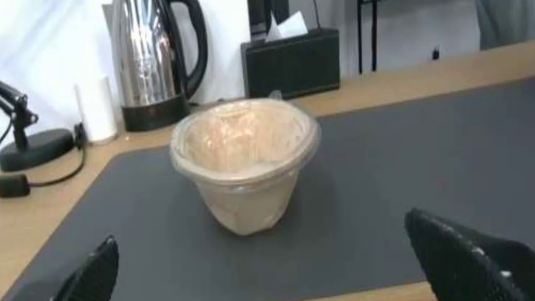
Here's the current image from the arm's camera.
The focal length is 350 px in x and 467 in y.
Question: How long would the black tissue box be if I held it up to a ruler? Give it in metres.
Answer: 0.202

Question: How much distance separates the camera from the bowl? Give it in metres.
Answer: 0.410

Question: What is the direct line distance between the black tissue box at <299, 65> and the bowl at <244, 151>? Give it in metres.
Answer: 0.361

